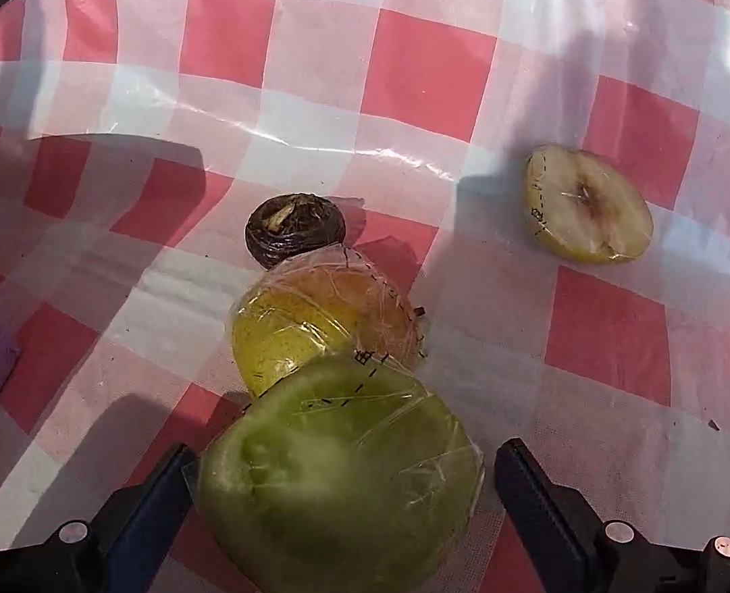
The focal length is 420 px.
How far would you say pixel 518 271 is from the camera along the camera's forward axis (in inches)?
6.69

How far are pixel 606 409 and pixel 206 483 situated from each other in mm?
130

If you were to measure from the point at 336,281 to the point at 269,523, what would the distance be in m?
0.072

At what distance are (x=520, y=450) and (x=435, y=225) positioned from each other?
0.383ft

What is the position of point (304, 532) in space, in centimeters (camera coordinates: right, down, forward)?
(-1.2, 4.8, 7.5)

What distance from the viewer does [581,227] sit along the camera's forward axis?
0.509ft

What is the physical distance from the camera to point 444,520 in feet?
0.258

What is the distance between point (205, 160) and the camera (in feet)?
0.720

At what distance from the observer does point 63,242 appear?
20.1 centimetres

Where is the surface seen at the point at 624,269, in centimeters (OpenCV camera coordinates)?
(12.2, -1.5, 16.8)

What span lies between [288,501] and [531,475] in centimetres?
5.8

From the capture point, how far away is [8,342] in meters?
0.138

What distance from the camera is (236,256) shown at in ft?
0.595

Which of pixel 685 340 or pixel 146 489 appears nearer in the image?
pixel 146 489

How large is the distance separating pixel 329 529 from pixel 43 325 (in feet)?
0.574

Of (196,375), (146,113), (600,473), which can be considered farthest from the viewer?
(146,113)

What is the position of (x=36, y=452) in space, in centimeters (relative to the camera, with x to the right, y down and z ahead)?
(-12.7, 5.7, 11.6)

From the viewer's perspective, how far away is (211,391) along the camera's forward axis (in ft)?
0.445

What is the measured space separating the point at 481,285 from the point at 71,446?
17.3cm

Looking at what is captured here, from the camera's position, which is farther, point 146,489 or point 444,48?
point 444,48

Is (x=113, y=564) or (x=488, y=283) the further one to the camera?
(x=488, y=283)

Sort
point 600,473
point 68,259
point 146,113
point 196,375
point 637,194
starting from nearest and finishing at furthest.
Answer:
point 600,473 < point 196,375 < point 637,194 < point 68,259 < point 146,113

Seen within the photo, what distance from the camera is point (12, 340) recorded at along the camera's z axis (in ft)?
0.473
